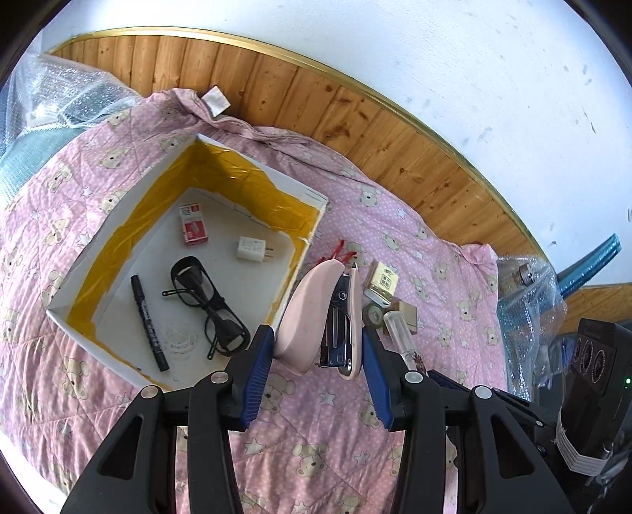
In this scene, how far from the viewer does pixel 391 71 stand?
0.331 m

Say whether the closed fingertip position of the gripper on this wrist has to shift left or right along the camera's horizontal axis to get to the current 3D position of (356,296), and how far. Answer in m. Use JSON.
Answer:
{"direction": "right", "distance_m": 0.021}

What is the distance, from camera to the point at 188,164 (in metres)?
0.311

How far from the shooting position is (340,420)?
311 mm

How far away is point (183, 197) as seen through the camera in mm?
354

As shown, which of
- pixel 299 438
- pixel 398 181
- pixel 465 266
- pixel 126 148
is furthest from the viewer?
pixel 465 266

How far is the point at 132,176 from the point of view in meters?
0.332

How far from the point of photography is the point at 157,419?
5.3 centimetres

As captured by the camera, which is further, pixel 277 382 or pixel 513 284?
pixel 513 284

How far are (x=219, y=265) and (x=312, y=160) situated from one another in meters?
0.313

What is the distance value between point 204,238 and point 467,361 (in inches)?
24.47

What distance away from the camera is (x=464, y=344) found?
49.9 centimetres

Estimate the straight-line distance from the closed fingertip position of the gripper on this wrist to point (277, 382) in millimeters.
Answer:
220

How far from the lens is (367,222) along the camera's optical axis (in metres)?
0.529

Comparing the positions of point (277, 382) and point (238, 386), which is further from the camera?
point (277, 382)

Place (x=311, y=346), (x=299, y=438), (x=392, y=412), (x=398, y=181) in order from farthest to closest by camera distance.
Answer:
(x=398, y=181), (x=299, y=438), (x=311, y=346), (x=392, y=412)

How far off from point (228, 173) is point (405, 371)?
1.156ft

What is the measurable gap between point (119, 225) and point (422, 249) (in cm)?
61.9

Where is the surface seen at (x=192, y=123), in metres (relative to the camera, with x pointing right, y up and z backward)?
(-0.283, 0.332, -0.433)

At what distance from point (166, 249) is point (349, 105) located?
0.429 m

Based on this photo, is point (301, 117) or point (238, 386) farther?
point (301, 117)

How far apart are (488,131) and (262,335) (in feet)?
1.878

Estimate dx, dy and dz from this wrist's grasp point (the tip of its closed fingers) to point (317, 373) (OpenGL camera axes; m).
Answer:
(0.003, -0.121, -0.203)

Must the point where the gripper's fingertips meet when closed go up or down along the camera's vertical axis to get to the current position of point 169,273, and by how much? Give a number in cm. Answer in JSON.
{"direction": "up", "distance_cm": 2.6}

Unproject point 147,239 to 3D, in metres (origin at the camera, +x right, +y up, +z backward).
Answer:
(-0.250, 0.043, -0.297)

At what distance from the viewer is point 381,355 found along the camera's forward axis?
0.305 feet

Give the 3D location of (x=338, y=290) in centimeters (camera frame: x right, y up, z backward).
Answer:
(1.2, -1.2, -12.2)
